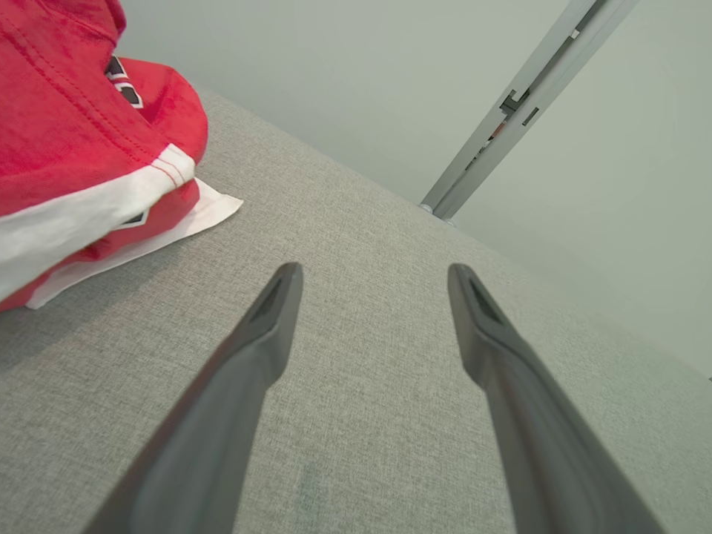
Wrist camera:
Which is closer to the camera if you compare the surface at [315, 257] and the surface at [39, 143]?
The surface at [39, 143]
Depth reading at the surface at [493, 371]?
7.6 cm
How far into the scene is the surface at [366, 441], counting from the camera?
19.5 cm
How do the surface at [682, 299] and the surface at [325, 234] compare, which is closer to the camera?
The surface at [325, 234]
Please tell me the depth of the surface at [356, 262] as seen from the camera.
28.5 cm
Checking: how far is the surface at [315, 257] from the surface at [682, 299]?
94.1 cm
